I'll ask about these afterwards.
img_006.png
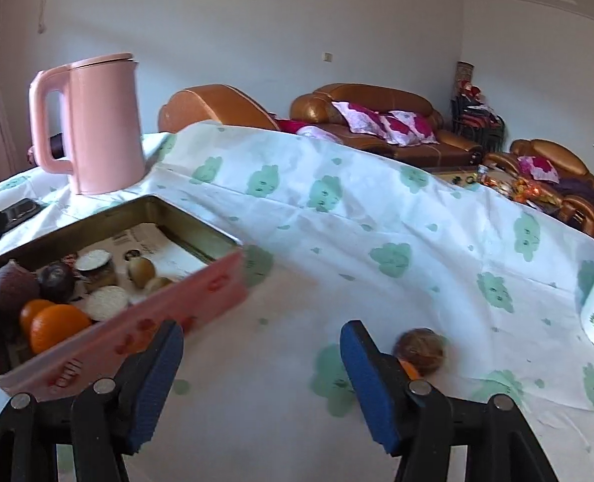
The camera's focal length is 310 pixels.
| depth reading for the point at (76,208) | 0.35 metres |
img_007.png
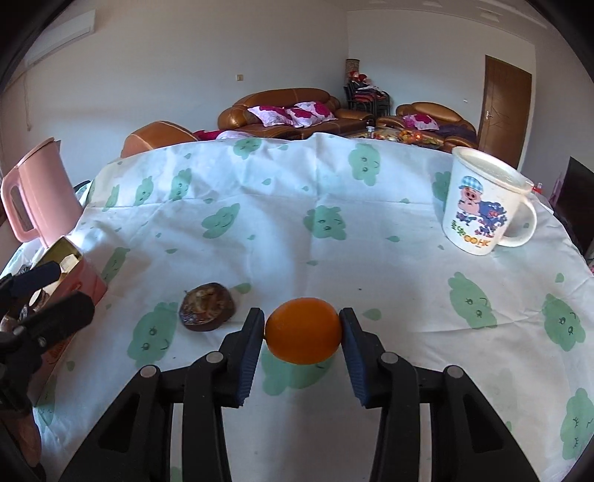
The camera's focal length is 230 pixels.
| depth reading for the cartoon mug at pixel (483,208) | 0.16 metres |
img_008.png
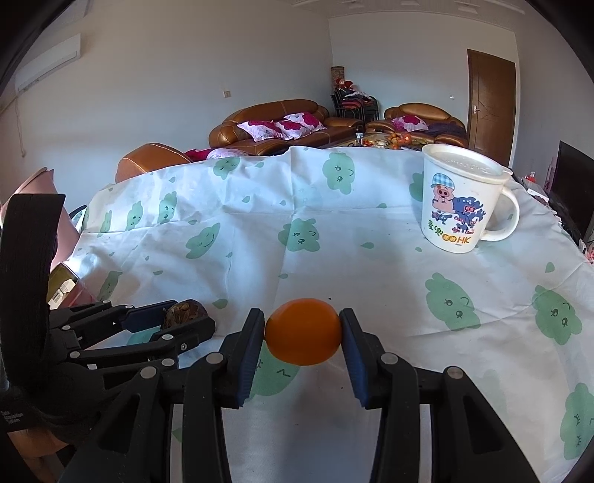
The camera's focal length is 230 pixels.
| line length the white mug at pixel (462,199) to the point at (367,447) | 0.21 metres |
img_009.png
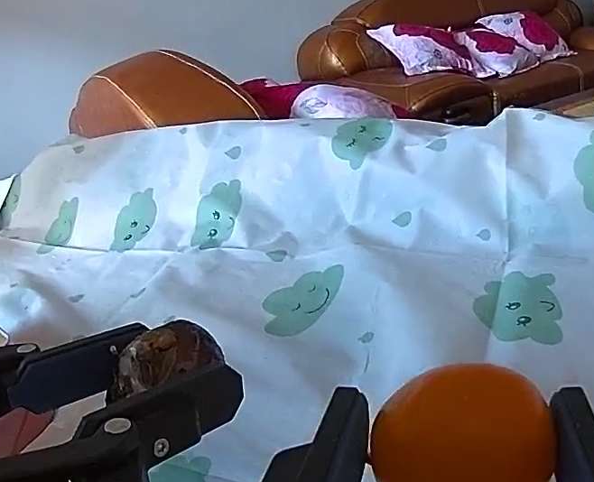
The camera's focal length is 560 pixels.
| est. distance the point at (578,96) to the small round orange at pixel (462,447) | 2.09 metres |
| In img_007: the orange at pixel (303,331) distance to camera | 0.10 metres |
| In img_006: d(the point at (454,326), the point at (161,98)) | 2.47 metres |
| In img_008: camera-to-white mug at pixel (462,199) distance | 0.16 metres |
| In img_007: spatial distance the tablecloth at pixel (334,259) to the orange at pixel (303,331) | 0.11 metres |
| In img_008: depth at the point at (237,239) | 0.25 metres |
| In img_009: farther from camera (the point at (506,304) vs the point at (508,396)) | the point at (506,304) |
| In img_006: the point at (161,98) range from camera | 2.05 metres |
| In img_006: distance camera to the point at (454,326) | 0.23 metres |
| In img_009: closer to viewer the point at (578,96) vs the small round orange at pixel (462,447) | the small round orange at pixel (462,447) |
